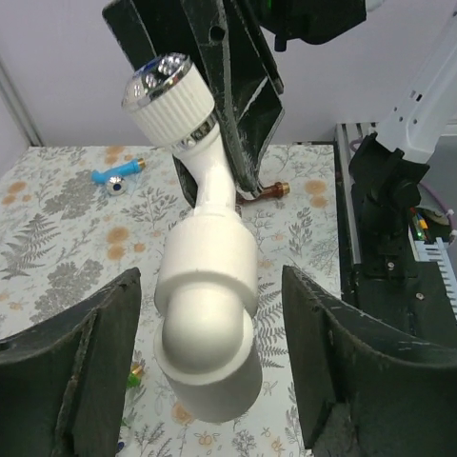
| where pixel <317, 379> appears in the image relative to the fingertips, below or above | below |
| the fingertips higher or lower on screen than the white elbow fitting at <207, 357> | higher |
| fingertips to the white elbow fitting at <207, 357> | 4.6 centimetres |
